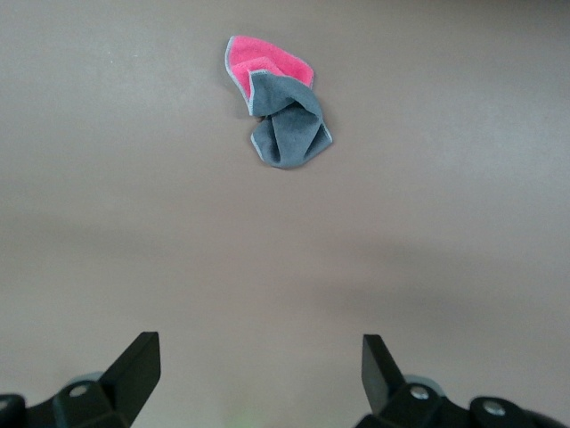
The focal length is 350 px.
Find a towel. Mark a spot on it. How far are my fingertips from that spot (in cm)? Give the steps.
Where the fingertips would meet: pixel (264, 341), depth ≈ 16.4 cm
Towel: pixel (273, 79), depth ≈ 46.3 cm
Forward = object depth − fingertip depth = 46.3 − 16.4 = 29.9 cm
Right of the fingertips ≈ -0.7 cm
Down from the fingertips ≈ -24.2 cm
Straight-line distance = √(forward² + right² + down²) = √(29.9² + (-0.7)² + (-24.2)²) = 38.5 cm
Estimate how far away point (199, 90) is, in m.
0.53
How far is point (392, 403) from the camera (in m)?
0.10
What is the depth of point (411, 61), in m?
0.52
